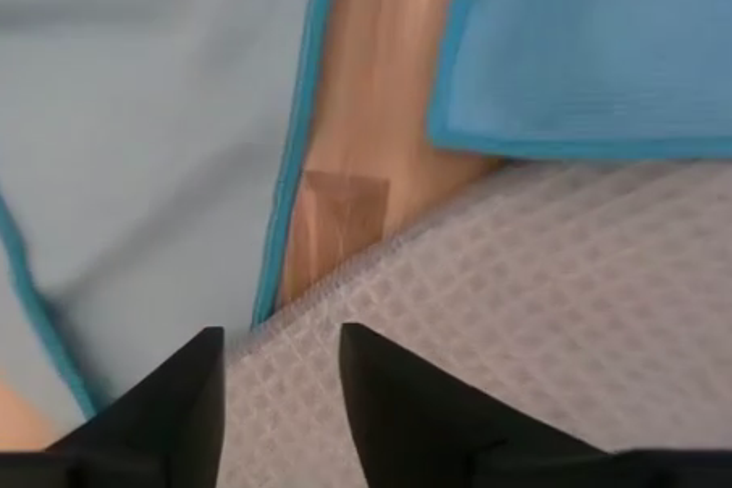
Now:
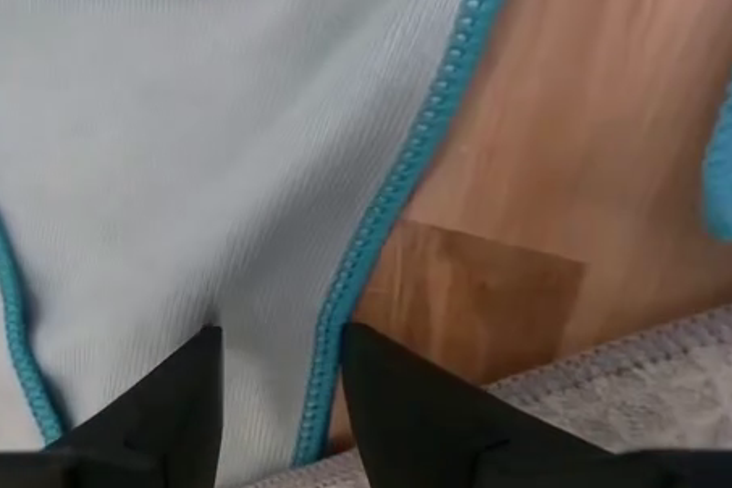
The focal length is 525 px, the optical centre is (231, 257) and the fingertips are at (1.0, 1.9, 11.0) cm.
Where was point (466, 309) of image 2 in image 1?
[327, 219]
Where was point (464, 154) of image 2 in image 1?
[326, 117]
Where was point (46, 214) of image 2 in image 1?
[35, 199]
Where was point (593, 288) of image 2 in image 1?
[395, 193]
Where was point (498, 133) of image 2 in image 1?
[339, 96]
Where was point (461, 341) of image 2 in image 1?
[327, 241]
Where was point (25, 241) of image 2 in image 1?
[25, 221]
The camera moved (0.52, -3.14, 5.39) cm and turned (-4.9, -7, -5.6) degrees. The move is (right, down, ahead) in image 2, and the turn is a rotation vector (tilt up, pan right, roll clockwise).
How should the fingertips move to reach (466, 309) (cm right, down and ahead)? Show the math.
In image 1: (327, 219)
Lens distortion: small
Without the rotation = (327, 219) rotated by (4.9, 7, 5.6) degrees = (402, 185)
Disparity in y = 185 - 309 = -124 px
Pixels from centre = 185 - 257 = -72 px
Depth = (focal length * move down - pixels from centre * move ahead) / disparity = (525 * (-3.14) - (-72) * 5.39) / (-124) = (-1648.5 - (-388.08)) / (-124) = -1260.42 / (-124) = 10.2 cm
Right of the camera = (x - centre x) * depth / focal length = (466 - 231) * 10.2 / 525 = 4.6 cm
Down from the camera = (y - centre y) * depth / focal length = (309 - 257) * 10.2 / 525 = 1.0 cm
Offset = (right, down, depth) - fingertips = (4.6, 1.0, 10.2) - (1.0, 1.9, 11.0) = (3.6, -0.9, -0.8) cm
Is that point where the fingertips would close? maybe
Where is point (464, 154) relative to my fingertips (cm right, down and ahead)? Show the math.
In image 1: (326, 117)
Lens distortion: small
Without the rotation = (326, 117) rotated by (4.9, 7, 5.6) degrees = (414, 76)
Disparity in y = 76 - 154 = -78 px
Pixels from centre = 76 - 257 = -181 px
Depth = (focal length * move down - pixels from centre * move ahead) / disparity = (525 * (-3.14) - (-181) * 5.39) / (-78) = (-1648.5 - (-975.59)) / (-78) = -672.91 / (-78) = 8.6 cm
Right of the camera = (x - centre x) * depth / focal length = (464 - 231) * 8.6 / 525 = 3.8 cm
Down from the camera = (y - centre y) * depth / focal length = (154 - 257) * 8.6 / 525 = -1.7 cm
Offset = (right, down, depth) - fingertips = (3.8, -1.7, 8.6) - (1.0, 1.9, 11.0) = (2.8, -3.6, -2.4) cm
Is that point where the fingertips would close? no
